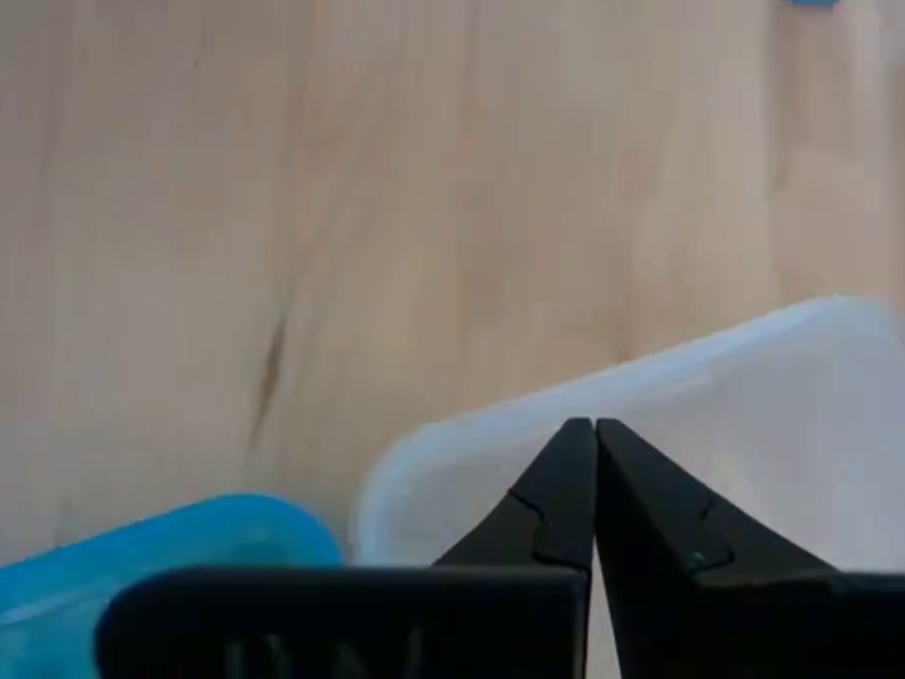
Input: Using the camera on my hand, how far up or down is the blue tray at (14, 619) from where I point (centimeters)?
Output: 3.8 cm down
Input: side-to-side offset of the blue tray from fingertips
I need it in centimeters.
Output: 11.5 cm left
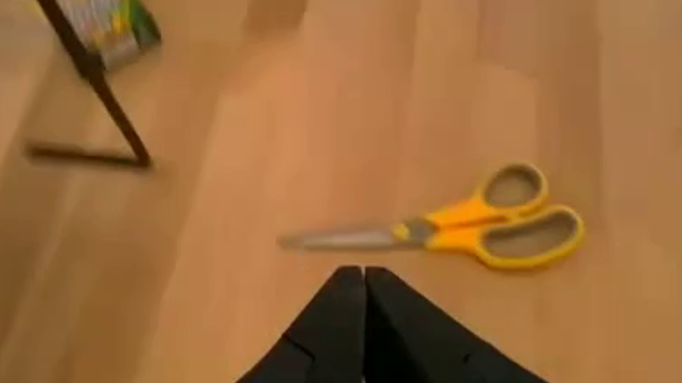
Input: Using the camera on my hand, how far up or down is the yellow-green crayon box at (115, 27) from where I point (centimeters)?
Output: 2.6 cm up
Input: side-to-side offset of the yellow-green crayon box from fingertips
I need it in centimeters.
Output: 16.2 cm left
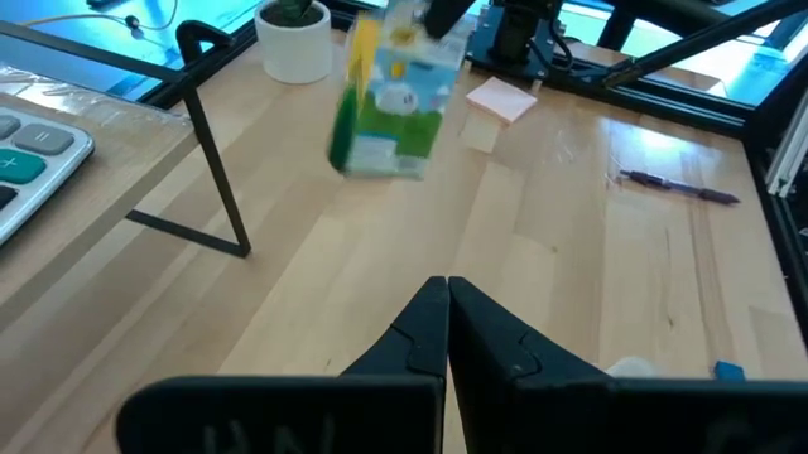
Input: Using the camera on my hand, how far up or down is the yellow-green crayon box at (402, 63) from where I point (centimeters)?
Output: 6.7 cm up
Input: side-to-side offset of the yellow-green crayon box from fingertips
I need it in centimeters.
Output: 1.4 cm left
